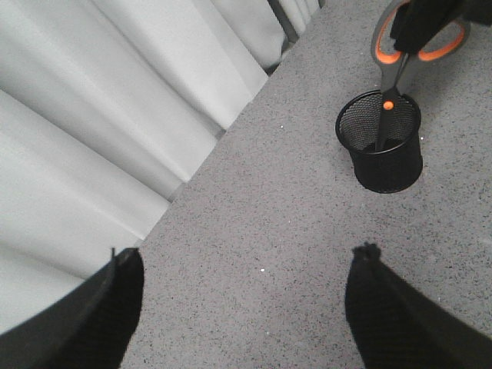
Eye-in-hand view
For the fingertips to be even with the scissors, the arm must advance 0.27 m.
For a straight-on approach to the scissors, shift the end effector 0.15 m right and 0.04 m up.
